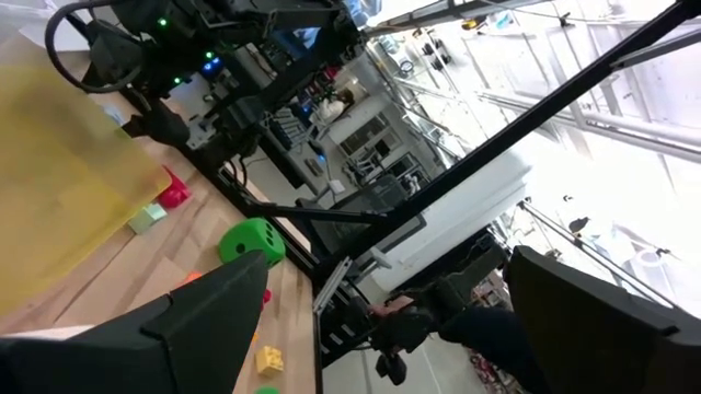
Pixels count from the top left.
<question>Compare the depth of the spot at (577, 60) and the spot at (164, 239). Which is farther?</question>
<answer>the spot at (577, 60)</answer>
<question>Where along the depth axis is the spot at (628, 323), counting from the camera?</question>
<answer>~0.2 ft</answer>
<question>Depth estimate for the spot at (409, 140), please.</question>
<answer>~15.1 ft</answer>
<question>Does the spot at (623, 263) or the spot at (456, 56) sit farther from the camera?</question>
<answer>the spot at (456, 56)</answer>
